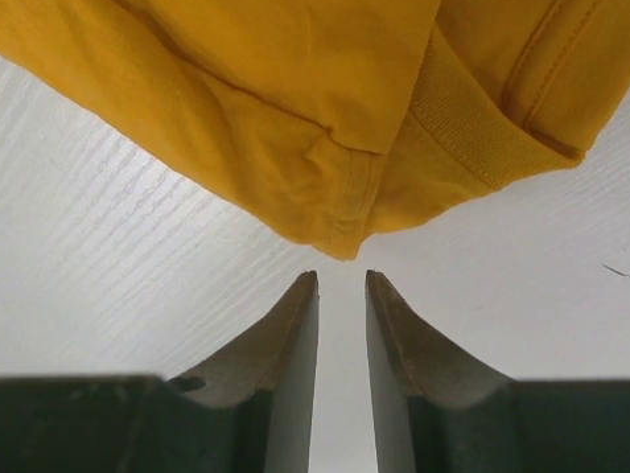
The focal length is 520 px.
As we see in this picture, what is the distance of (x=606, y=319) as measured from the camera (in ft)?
0.650

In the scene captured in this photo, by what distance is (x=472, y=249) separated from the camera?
18.5 cm

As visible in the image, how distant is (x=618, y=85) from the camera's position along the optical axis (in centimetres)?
12.4

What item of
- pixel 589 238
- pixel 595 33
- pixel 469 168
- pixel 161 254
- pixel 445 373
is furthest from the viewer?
pixel 161 254

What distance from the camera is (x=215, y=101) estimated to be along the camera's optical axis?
0.463 ft

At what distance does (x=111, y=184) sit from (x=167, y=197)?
2.1 centimetres

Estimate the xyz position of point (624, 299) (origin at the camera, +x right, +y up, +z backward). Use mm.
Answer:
(118, -24, -189)

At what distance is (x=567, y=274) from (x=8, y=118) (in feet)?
0.673

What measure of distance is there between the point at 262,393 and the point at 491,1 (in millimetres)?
109

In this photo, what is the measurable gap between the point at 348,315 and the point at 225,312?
0.056 m

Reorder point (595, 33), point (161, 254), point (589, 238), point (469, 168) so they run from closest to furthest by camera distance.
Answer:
point (595, 33) → point (469, 168) → point (589, 238) → point (161, 254)

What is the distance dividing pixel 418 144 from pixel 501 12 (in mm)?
40

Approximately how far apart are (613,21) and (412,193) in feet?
0.229

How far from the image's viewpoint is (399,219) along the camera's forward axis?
166 mm

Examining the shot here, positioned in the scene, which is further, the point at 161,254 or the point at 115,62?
the point at 161,254

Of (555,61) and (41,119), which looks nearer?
(555,61)

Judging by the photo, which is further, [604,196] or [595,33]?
[604,196]

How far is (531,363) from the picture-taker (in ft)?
0.736

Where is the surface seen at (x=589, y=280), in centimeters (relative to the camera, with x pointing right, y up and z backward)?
(10.3, -1.7, -18.6)

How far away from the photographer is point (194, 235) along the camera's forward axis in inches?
8.05

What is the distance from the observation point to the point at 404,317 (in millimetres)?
104

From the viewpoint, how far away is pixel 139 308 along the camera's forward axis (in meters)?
0.244

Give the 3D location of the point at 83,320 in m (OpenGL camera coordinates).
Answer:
(-0.112, -0.041, -0.258)
